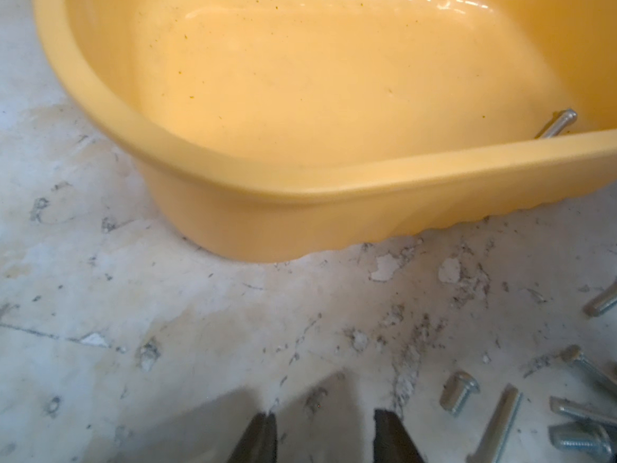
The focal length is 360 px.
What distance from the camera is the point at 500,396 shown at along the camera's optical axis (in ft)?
0.41

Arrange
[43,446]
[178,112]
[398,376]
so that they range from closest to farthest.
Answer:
[43,446]
[398,376]
[178,112]

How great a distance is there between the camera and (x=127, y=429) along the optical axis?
103 mm

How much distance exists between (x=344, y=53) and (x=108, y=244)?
135 millimetres

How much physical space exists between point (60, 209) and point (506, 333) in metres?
0.17

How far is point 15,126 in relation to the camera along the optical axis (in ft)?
0.44

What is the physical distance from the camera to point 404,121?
0.17m

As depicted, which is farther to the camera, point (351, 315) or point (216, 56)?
point (216, 56)

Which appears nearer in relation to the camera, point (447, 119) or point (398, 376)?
point (398, 376)

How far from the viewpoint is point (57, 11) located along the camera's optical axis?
0.07 m

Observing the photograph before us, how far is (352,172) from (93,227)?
0.10m

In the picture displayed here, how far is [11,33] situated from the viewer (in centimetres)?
15.2

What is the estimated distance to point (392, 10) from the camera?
0.662 feet

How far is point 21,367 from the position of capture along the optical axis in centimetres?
10.6

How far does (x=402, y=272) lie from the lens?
0.14 metres

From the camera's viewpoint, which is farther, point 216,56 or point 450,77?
point 450,77

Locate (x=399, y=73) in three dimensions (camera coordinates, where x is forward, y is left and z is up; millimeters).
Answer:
(180, -48, 77)

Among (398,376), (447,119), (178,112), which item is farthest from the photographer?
(447,119)

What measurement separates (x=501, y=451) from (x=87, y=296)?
14.2cm

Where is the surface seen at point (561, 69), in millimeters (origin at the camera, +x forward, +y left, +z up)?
(192, -145, 87)

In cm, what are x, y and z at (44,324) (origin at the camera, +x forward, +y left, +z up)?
(11.1, 7.7, -2.6)

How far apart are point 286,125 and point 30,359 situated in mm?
113

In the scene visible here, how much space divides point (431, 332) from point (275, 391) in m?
0.06
